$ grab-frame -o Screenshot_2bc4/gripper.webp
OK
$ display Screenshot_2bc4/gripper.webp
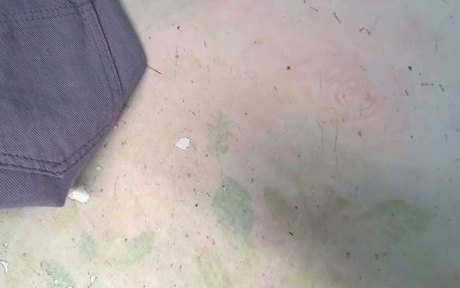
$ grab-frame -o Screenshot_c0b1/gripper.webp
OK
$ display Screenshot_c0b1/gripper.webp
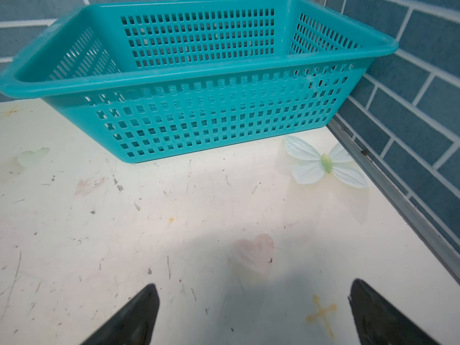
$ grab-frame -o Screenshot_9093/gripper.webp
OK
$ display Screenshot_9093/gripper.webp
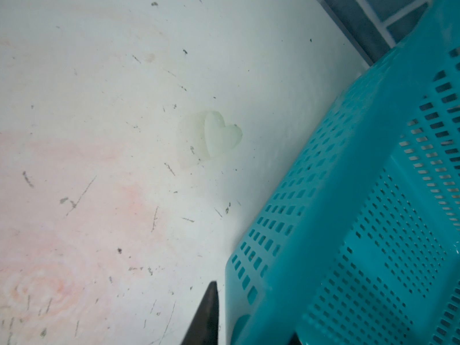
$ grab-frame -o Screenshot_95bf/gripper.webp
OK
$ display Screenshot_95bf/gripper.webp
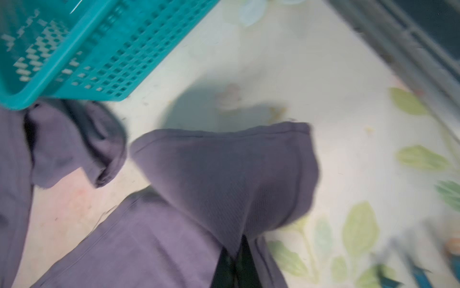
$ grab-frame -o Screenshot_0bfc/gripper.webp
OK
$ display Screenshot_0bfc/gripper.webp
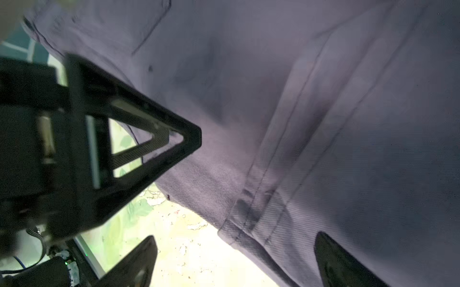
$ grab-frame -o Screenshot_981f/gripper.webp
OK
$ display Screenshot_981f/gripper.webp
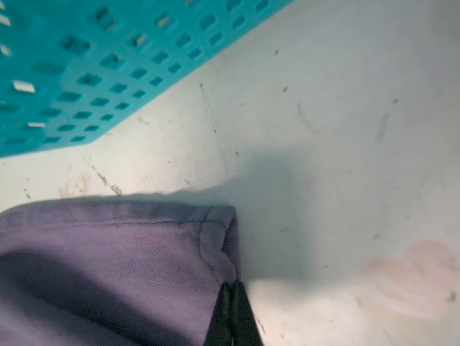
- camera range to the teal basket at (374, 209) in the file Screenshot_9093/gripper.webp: 199 mm
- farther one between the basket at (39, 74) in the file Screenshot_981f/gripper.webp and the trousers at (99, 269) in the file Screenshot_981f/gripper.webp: The trousers
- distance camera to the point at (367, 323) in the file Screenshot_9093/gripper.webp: 192 mm
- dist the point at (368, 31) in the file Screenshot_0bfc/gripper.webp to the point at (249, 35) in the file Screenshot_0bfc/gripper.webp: 86 mm
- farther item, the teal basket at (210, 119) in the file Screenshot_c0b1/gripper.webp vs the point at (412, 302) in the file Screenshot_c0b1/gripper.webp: The teal basket at (210, 119) in the file Screenshot_c0b1/gripper.webp
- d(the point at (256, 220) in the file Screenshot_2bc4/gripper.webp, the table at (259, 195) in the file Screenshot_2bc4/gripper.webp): 18 mm
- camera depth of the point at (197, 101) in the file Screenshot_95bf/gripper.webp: 222 mm
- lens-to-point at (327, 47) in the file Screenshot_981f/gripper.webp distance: 93 mm
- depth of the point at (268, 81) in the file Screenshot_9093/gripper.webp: 172 mm
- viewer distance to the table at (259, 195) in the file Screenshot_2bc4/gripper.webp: 240 mm
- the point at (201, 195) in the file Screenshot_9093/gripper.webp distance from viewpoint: 158 mm
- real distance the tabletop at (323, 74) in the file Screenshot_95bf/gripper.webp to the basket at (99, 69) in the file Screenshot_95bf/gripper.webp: 266 mm
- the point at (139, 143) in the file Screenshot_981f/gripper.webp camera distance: 118 mm
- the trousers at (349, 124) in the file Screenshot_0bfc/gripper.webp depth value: 118 mm
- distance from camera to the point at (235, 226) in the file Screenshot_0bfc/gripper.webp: 158 mm
